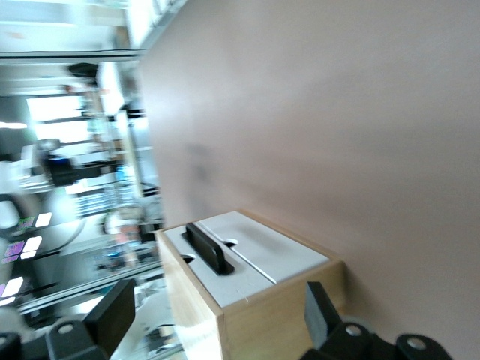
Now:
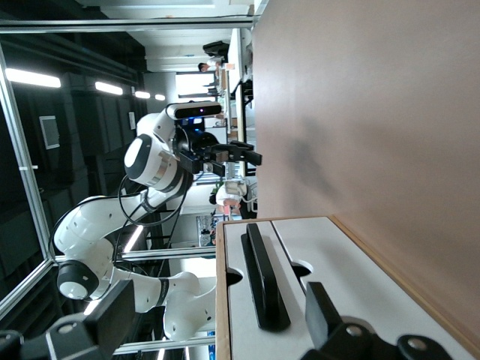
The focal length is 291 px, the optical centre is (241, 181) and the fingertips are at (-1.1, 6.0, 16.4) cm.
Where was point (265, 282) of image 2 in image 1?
[216, 250]
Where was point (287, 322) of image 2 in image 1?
[232, 268]
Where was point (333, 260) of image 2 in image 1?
[248, 234]
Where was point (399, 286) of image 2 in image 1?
[289, 238]
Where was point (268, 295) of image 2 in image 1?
[220, 256]
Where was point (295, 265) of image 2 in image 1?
[225, 242]
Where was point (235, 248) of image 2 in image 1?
[181, 243]
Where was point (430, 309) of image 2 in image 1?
[307, 244]
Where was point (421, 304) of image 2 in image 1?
[302, 244]
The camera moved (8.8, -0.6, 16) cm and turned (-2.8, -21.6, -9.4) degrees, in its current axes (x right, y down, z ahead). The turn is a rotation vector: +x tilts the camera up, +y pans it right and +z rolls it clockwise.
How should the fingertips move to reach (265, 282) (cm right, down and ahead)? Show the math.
Same point in image 1: (216, 250)
Lens distortion: small
Corrected for the turn = (216, 250) rotated by (2.8, 21.6, 9.4) degrees = (317, 241)
Parallax in x = 317 - 265 = 52 px
Pixels from centre = 317 - 241 = 76 px
Depth = (focal length × move right - pixels from centre × move ahead) / parallax = (291 × 8.8 - 76 × 16) / 52 = (2560.8 - 1216) / 52 = 1344.8 / 52 = 25.9 cm
Right of the camera = (x - centre x) × depth / focal length = (265 - 241) × 25.9 / 291 = 2.1 cm
Down from the camera = (y - centre y) × depth / focal length = (282 - 181) × 25.9 / 291 = 9.0 cm
From the fingertips = (right, down, depth) - fingertips = (2.1, 9.0, 25.9) - (-1.1, 6.0, 16.4) = (3.2, 3.0, 9.5) cm
Between the fingers? no
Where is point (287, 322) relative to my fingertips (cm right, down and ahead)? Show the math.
Same point in image 1: (232, 268)
Lens distortion: small
Corrected for the turn = (232, 268) rotated by (2.8, 21.6, 9.4) degrees = (331, 263)
Parallax in y = 263 - 322 = -59 px
Pixels from centre = 263 - 181 = 82 px
Depth = (focal length × move down - pixels from centre × move ahead) / parallax = (291 × (-0.6) - 82 × 16) / (-59) = (-174.6 - 1312) / (-59) = -1486.6 / (-59) = 25.2 cm
Right of the camera = (x - centre x) × depth / focal length = (287 - 241) × 25.2 / 291 = 4.0 cm
Down from the camera = (y - centre y) × depth / focal length = (322 - 181) × 25.2 / 291 = 12.2 cm
From the fingertips = (right, down, depth) - fingertips = (4.0, 12.2, 25.2) - (-1.1, 6.0, 16.4) = (5.1, 6.2, 8.8) cm
Between the fingers? no
